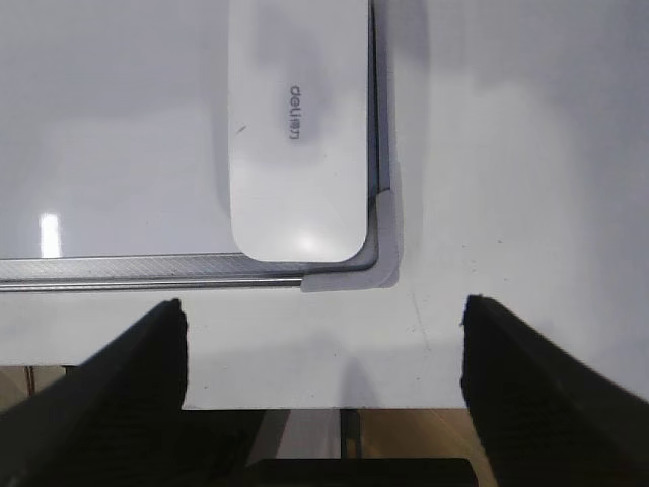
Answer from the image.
<question>L/R offset to the eraser at (296,122) from the tips? Answer in centimetres. A rough figure will do.</question>
<answer>left: 1 centimetre</answer>
